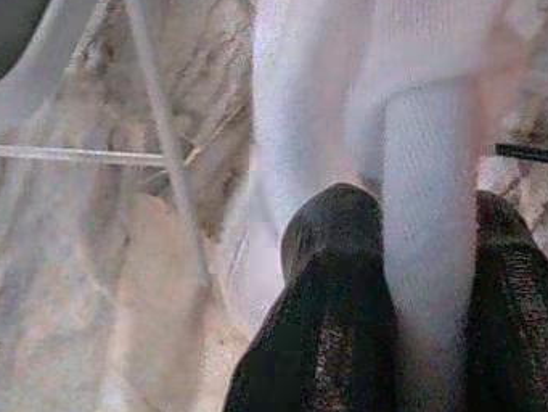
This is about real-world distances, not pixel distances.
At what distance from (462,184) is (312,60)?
0.043 metres

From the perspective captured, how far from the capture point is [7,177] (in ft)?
3.201

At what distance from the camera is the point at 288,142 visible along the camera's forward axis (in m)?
0.113

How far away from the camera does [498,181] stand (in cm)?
78.6

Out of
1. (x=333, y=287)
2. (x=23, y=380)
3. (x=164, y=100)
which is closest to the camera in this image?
(x=333, y=287)

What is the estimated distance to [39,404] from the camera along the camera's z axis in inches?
32.95

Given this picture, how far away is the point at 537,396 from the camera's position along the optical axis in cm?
5.6

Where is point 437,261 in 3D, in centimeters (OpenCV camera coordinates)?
(1.7, 0.6, 6.6)

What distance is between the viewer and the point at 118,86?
99.1cm

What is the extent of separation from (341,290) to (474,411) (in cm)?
1.8

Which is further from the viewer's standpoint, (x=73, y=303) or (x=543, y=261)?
(x=73, y=303)

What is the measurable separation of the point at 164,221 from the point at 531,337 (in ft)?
2.768

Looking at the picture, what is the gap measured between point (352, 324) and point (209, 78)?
3.028ft

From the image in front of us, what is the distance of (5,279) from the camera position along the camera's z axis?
914mm

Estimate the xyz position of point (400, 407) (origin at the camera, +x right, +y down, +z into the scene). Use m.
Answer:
(0.013, 0.020, 0.065)

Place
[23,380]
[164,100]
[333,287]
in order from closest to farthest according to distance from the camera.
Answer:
[333,287], [164,100], [23,380]

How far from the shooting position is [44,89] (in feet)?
1.793

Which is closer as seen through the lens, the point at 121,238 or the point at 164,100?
the point at 164,100

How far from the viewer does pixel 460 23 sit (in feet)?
0.258

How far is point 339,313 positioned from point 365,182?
1.21 inches

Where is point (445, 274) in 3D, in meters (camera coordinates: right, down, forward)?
(0.018, 0.007, 0.066)
